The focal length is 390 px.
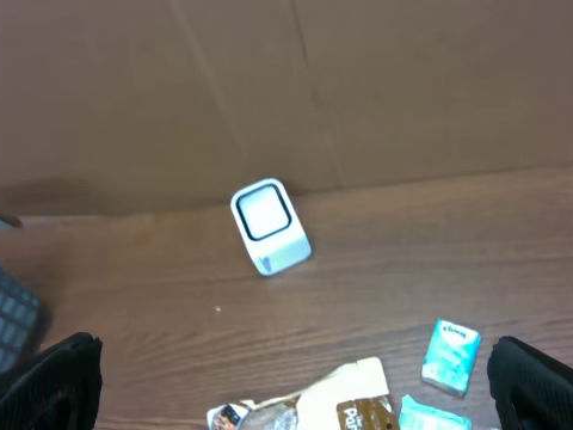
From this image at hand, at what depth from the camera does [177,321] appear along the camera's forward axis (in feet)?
2.029

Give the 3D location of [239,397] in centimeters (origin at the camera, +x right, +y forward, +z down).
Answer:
(-6.2, 51.8, 24.2)

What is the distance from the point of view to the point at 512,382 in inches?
3.26

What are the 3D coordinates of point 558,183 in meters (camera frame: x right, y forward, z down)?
(0.417, 0.570, -0.049)

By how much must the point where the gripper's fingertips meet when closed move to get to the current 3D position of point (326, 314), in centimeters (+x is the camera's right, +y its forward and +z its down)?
(5.4, 45.8, 10.8)

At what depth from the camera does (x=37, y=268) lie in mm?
788

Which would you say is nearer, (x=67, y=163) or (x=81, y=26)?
(x=81, y=26)

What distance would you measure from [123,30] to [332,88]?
284 mm

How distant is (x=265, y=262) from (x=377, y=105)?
0.940ft

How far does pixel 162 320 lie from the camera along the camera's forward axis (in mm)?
628

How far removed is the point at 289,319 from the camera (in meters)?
0.565

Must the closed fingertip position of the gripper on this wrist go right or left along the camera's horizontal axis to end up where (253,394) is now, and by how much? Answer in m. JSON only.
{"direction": "left", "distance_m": 0.047}

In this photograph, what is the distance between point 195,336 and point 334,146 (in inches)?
14.41

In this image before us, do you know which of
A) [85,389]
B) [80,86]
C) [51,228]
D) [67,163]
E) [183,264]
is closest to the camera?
[85,389]

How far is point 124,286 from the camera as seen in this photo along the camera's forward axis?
0.695 metres

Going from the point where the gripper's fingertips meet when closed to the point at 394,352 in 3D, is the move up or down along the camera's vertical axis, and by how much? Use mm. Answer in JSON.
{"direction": "down", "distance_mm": 143}

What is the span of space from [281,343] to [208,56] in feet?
1.332

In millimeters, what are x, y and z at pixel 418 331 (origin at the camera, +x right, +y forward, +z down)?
(174, 501, 153)

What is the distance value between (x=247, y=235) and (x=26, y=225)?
620 mm

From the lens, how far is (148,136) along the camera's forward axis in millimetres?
654

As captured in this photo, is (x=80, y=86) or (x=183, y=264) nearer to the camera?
(x=80, y=86)

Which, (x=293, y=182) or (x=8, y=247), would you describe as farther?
(x=8, y=247)

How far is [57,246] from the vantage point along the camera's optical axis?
0.809m

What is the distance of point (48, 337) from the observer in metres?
0.672

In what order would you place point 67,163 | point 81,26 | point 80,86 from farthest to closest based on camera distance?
point 67,163 → point 80,86 → point 81,26

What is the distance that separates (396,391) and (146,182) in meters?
0.563

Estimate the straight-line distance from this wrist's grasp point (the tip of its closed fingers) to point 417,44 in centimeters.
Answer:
47.9
